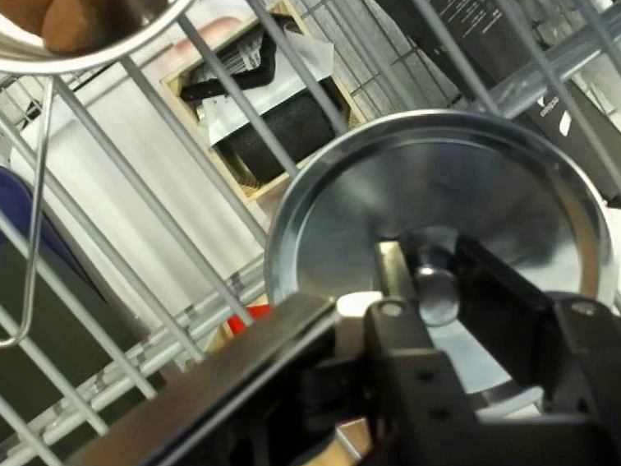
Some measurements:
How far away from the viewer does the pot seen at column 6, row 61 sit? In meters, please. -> It's roughly 0.150 m from the lens.
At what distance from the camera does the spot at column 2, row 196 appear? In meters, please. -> Looks like 0.595 m.
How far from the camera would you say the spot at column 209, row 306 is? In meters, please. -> Maybe 0.216 m.
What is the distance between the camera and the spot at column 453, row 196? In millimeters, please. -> The depth is 184 mm.
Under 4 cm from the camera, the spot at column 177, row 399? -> No
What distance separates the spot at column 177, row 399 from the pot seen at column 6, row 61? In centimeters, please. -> They're about 9.9 cm apart.
